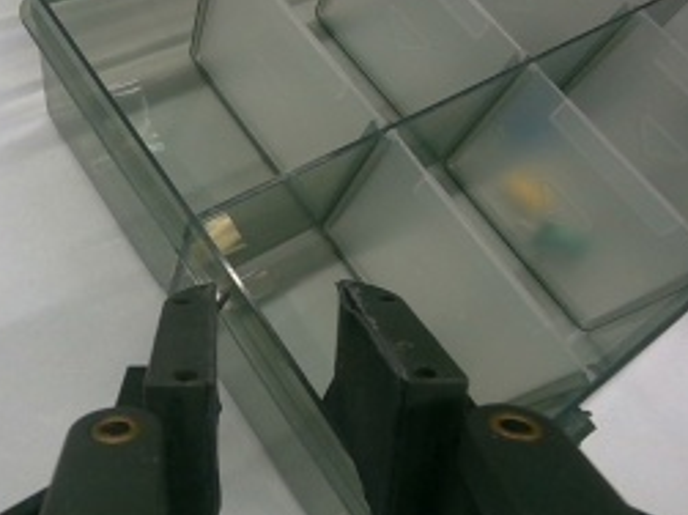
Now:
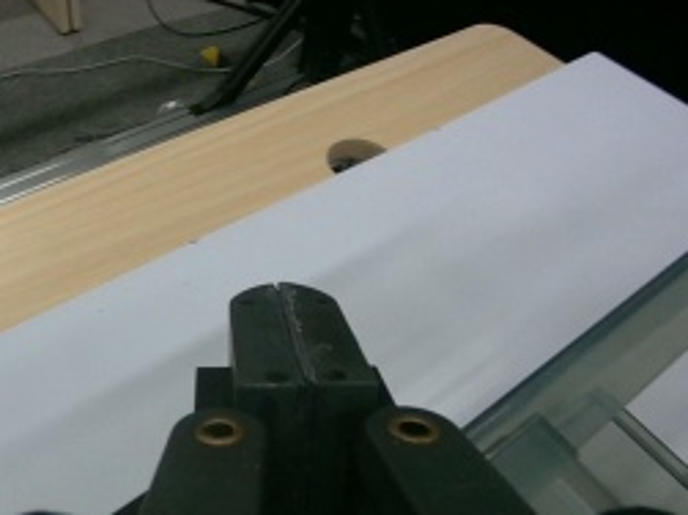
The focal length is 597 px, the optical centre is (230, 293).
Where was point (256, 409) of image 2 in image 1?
on the gripper
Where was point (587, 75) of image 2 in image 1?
out of view
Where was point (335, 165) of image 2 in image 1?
out of view
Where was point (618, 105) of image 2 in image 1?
out of view
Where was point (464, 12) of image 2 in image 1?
out of view
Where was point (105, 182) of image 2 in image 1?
out of view
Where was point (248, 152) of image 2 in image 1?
out of view
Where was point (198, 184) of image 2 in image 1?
out of view
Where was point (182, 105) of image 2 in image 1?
out of view
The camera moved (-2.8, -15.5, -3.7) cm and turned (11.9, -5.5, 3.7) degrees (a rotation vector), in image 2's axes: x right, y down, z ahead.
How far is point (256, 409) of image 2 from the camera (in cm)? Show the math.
Same point in image 1: it moves with the camera, so can't triangulate
Depth by eye ~ 8.0 cm
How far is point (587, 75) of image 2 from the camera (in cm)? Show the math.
Same point in image 1: out of view, so can't triangulate
Depth by eye ~ 46.6 cm
